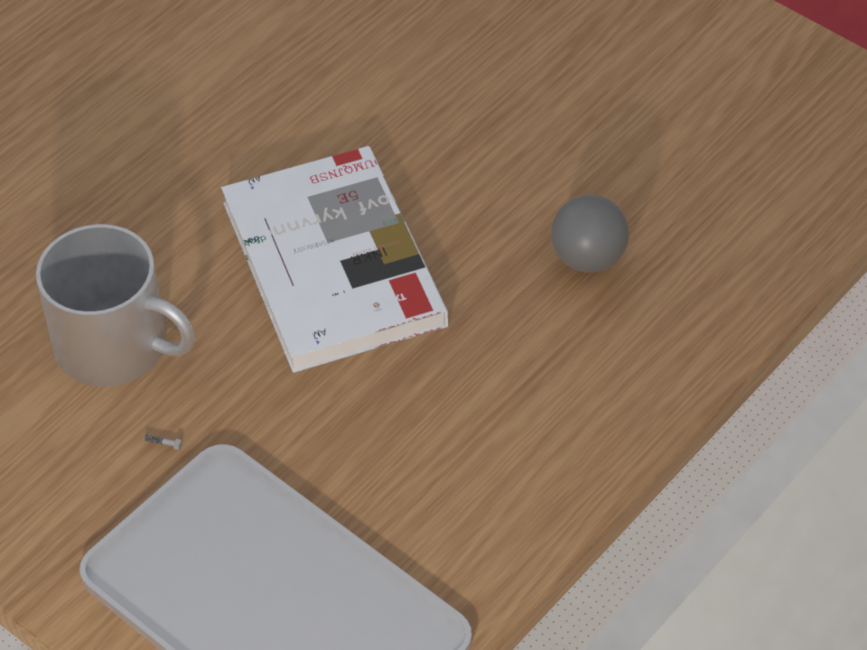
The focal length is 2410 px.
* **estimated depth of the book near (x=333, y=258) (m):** 1.91
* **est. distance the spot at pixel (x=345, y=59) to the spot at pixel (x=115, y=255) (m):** 0.32
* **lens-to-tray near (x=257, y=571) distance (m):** 1.75
